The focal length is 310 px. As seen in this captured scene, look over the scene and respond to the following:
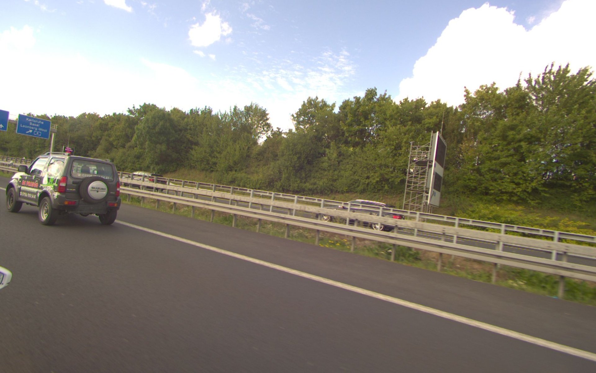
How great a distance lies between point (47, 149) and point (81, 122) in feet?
30.9

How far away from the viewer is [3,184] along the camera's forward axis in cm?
1708

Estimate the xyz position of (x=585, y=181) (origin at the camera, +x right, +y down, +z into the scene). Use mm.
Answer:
(23374, -1091, 25008)

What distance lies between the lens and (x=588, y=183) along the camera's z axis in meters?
24.6

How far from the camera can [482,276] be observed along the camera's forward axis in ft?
27.1

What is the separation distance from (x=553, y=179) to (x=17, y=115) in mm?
80173

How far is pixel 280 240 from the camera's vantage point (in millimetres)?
9759

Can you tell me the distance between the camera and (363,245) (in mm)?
11738

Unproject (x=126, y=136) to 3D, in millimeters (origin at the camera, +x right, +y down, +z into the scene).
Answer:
(-33410, -10840, 59326)

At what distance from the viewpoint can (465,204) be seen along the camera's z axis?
28256 mm

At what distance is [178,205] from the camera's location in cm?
1709

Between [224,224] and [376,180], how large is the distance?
21271mm

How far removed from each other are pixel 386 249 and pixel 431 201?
53.8 ft

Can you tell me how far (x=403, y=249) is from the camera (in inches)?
396

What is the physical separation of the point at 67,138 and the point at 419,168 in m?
69.3

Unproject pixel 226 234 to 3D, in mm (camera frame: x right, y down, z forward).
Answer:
(-2307, 1209, 9748)

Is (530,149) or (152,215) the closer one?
(152,215)

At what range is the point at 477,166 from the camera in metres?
28.8

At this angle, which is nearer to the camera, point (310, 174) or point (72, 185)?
point (72, 185)

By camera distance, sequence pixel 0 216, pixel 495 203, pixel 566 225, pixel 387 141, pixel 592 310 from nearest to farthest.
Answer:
pixel 592 310, pixel 0 216, pixel 566 225, pixel 495 203, pixel 387 141

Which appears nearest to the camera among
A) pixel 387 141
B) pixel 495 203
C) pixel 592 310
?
pixel 592 310

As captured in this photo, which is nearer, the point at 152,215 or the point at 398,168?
the point at 152,215

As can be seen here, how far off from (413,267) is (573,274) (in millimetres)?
3426
